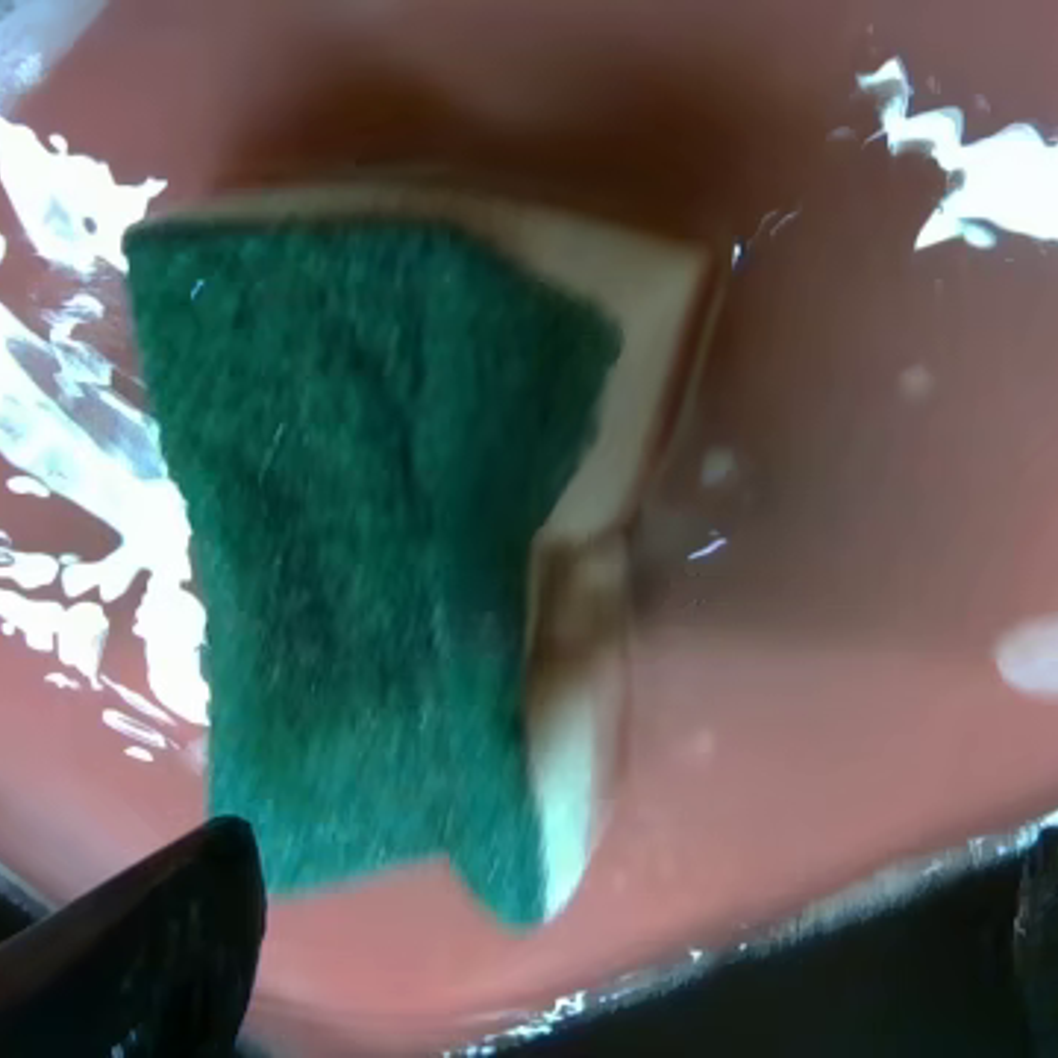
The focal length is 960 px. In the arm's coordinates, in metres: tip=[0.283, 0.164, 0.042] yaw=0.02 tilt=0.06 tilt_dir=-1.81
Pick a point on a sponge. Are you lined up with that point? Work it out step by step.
Sponge: at (412, 415)
Spot straight below the gripper: (639, 620)
Offset right in the image ≈ -0.021 m
Offset up in the image ≈ 0.041 m
Image right, in the arm's axes = (cos(yaw), sin(yaw)) = (cos(0.02), sin(0.02)) = (1.000, 0.020)
Image up, in the arm's axes = (-sin(yaw), cos(yaw)) = (-0.020, 1.000)
Move = offset right × image right + offset up × image up = -0.021 × (1.000, 0.020) + 0.041 × (-0.020, 1.000) = (-0.022, 0.041) m
Goal = tip + move = (0.283, 0.164) + (-0.022, 0.041) = (0.261, 0.205) m
Length of the move = √((-0.022)² + 0.041²) = 0.047 m
Lined up (within 0.02 m)? 0.047 ≥ 0.02, so no
